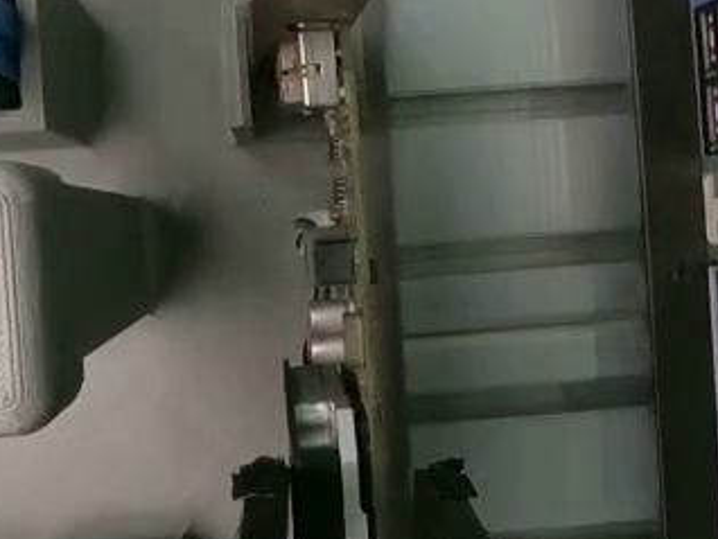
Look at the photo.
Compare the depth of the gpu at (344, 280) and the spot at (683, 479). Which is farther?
the spot at (683, 479)
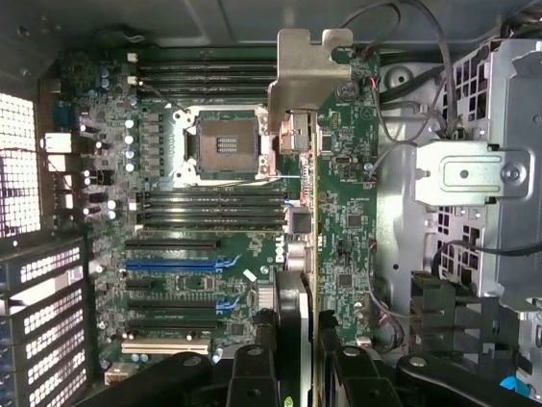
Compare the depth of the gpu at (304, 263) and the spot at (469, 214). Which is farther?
the spot at (469, 214)
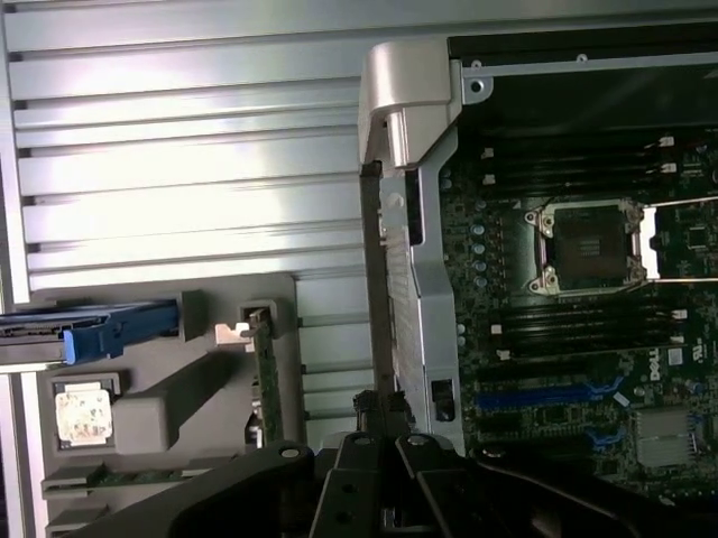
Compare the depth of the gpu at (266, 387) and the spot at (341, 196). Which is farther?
the spot at (341, 196)
